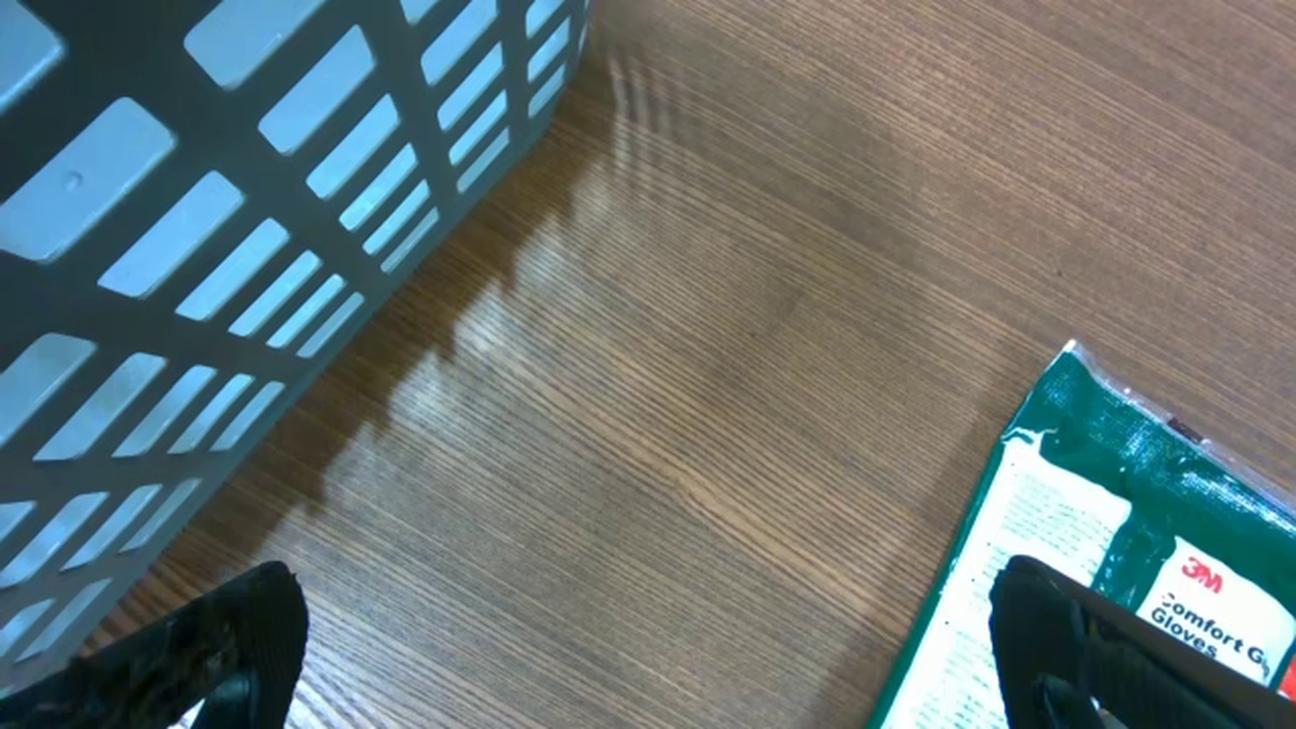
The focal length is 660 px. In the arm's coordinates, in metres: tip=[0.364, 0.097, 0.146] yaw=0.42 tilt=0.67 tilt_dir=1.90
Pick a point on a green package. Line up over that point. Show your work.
Green package: pixel (1114, 497)
Going straight down, the gripper lands at: (618, 541)
Gap right in the picture ≈ 0.195 m
Gap up in the picture ≈ 0.018 m
Picture right, in the arm's axes = (cos(yaw), sin(yaw)) = (cos(0.42), sin(0.42)) = (0.913, 0.408)
Picture up, in the arm's axes = (-sin(yaw), cos(yaw)) = (-0.408, 0.913)
Move = gap right × picture right + gap up × picture up = 0.195 × (0.913, 0.408) + 0.018 × (-0.408, 0.913) = (0.171, 0.096) m
Goal = tip + move = (0.364, 0.097) + (0.171, 0.096) = (0.535, 0.193) m
Distance to move = √(0.171² + 0.096²) = 0.196 m
Lined up already (within 0.02 m)? 0.196 ≥ 0.02, so no
